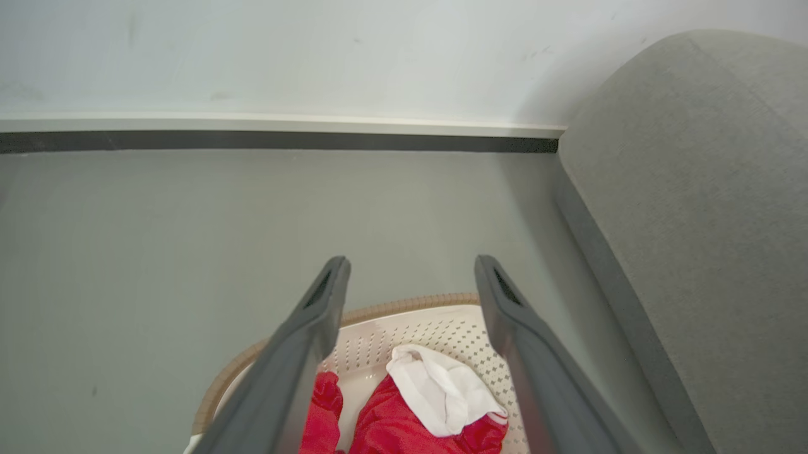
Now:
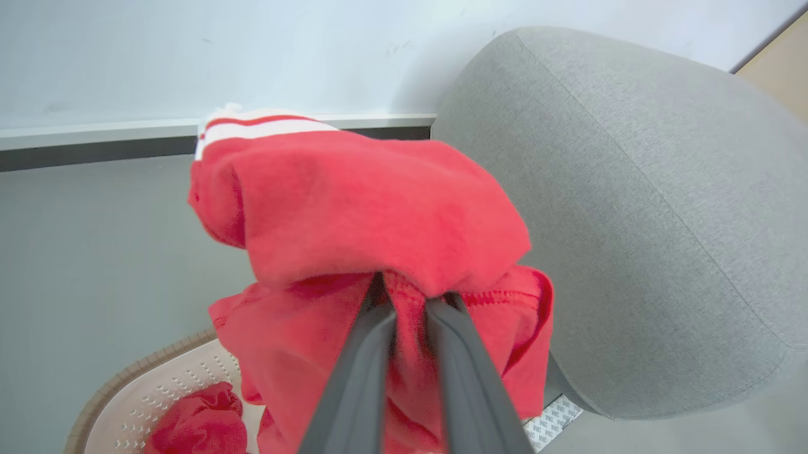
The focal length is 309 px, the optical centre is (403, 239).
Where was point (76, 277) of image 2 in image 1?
[215, 248]
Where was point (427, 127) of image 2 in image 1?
[552, 139]
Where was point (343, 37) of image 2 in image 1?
[483, 41]
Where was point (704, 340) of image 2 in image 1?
out of view
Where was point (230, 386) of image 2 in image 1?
[336, 377]
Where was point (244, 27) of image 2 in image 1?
[392, 29]
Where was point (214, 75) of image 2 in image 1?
[356, 76]
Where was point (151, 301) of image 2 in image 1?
[274, 281]
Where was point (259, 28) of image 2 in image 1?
[405, 31]
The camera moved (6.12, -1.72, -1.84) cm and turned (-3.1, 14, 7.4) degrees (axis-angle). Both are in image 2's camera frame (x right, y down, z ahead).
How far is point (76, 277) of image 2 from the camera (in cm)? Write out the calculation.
Same point in image 1: (215, 248)
Lens distortion: too large to triangulate
Depth by eye ~ 38.5 cm
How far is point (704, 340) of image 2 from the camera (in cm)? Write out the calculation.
Same point in image 1: out of view, so can't triangulate
Depth by eye ~ 28.9 cm
